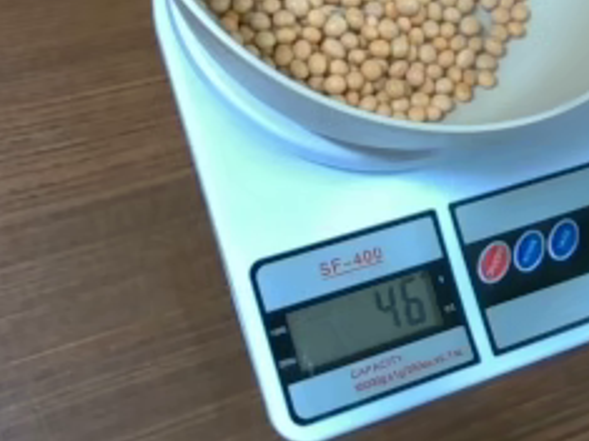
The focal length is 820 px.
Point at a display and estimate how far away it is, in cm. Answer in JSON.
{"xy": [387, 311], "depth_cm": 27.5}
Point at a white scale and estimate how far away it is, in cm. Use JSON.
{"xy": [427, 271], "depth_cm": 28.1}
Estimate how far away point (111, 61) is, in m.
0.29
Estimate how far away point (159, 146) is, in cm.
29.0
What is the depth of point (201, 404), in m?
0.27
